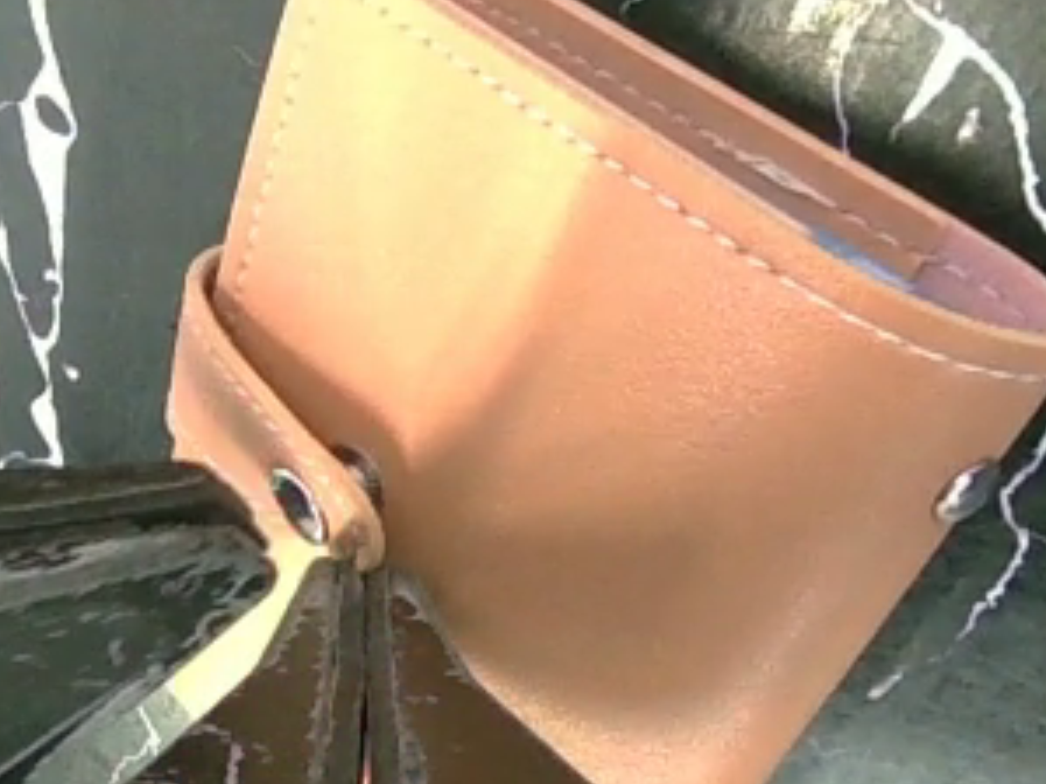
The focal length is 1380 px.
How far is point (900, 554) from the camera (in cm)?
11.6
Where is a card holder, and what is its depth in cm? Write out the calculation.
Position in the image: (554, 334)
Edges: (251, 157), (905, 588)
Apparent span = √((905 − 251)² + (588 − 157)²) = 783 px
Actual span ≈ 7.6 cm
Depth = focal length × actual span / apparent span = 1380 × 7.6 / 783 = 13.4 cm
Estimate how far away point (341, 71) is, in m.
0.132
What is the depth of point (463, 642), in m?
0.142
